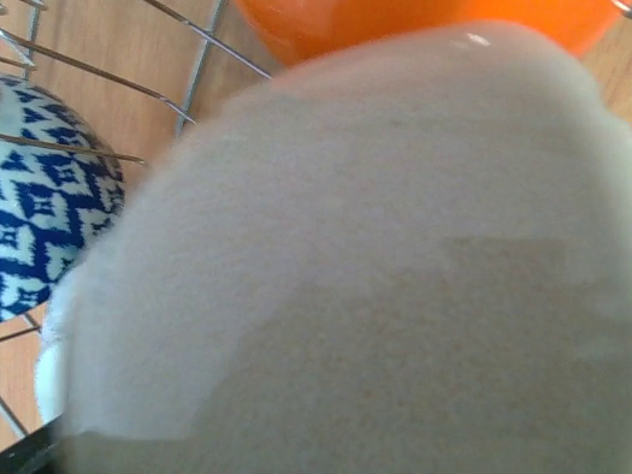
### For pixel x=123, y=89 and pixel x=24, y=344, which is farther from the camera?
pixel x=24, y=344

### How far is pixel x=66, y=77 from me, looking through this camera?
approximately 26.3 centimeters

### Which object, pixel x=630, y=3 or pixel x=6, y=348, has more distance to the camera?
pixel x=6, y=348

